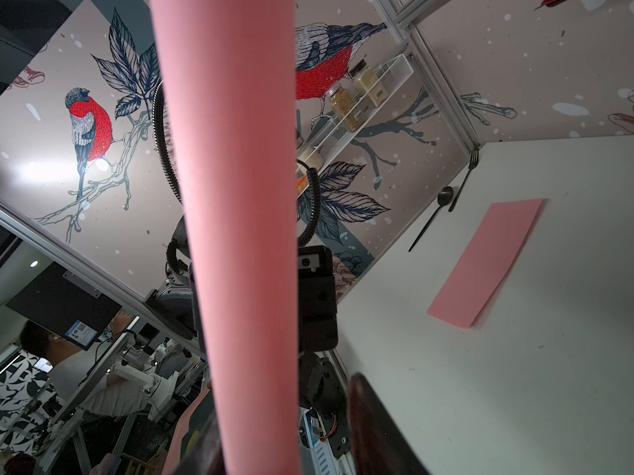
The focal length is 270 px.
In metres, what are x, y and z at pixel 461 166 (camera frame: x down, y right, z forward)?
(-0.219, 0.466, 0.915)

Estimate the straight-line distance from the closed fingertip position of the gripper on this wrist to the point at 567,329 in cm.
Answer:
49.9

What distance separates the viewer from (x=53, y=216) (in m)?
0.611

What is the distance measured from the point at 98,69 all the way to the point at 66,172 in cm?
24.1

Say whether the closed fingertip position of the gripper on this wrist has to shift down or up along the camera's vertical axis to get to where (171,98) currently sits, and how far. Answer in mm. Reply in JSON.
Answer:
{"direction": "up", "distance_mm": 71}

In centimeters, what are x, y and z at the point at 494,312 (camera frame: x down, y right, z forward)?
(12.4, 31.2, 50.3)

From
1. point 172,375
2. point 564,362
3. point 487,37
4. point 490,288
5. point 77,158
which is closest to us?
point 564,362

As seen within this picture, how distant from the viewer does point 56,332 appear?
69.3 cm

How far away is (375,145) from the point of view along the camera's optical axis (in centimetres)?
82.3

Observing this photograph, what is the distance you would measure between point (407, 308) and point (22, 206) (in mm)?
945

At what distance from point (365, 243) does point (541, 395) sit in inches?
21.89

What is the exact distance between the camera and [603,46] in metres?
0.521

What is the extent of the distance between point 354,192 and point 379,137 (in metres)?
0.166

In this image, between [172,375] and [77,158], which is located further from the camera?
[172,375]

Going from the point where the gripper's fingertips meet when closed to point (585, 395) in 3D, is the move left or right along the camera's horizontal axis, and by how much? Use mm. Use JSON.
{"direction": "right", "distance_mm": 342}

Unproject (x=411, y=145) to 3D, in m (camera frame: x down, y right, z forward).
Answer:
(-0.266, 0.288, 0.855)

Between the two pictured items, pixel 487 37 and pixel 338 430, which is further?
pixel 487 37

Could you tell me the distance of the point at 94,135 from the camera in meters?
0.600

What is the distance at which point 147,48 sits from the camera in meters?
0.593

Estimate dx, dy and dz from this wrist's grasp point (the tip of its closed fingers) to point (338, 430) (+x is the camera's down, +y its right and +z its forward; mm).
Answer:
(310, 47, 447)

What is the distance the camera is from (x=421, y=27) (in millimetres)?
728

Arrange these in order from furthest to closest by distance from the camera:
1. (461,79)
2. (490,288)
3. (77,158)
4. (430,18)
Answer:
(461,79) → (430,18) → (77,158) → (490,288)

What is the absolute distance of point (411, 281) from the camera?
0.683m

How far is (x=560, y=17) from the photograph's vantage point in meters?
0.531

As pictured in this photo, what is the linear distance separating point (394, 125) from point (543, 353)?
63.0 cm

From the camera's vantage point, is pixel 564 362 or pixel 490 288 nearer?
pixel 564 362

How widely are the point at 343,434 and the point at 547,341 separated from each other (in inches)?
14.72
